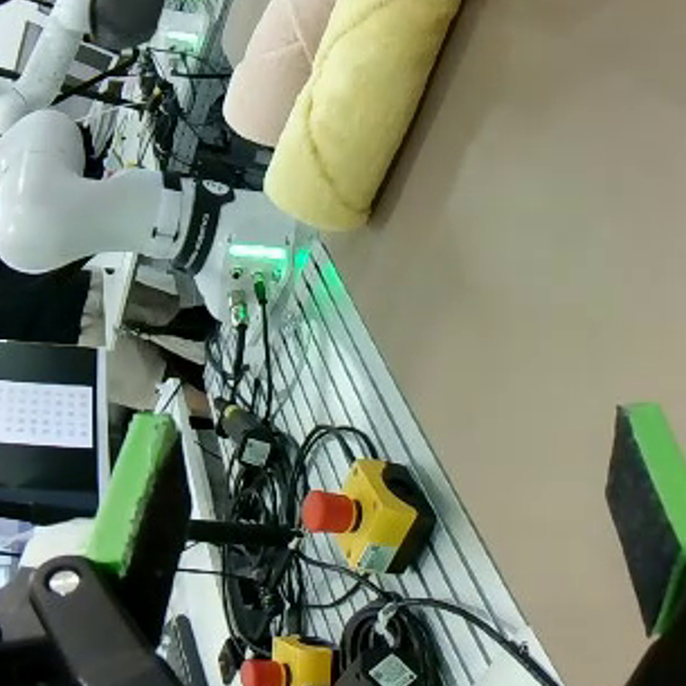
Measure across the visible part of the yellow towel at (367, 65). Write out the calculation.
Physical span ≈ 7.5 cm
Opposite edges: (321, 47), (423, 88)
Apparent span = √((423 − 321)² + (88 − 47)²) = 110 px
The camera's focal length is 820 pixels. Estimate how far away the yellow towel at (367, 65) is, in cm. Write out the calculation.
Distance from the camera = focal length × physical span / apparent span = 820 × 7.5 / 110 = 55.9 cm
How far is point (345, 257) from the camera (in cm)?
61.6
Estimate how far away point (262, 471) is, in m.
0.986
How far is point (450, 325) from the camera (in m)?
0.467
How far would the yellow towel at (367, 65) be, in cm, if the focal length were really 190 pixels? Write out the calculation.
Distance from the camera = focal length × physical span / apparent span = 190 × 7.5 / 110 = 13.0 cm
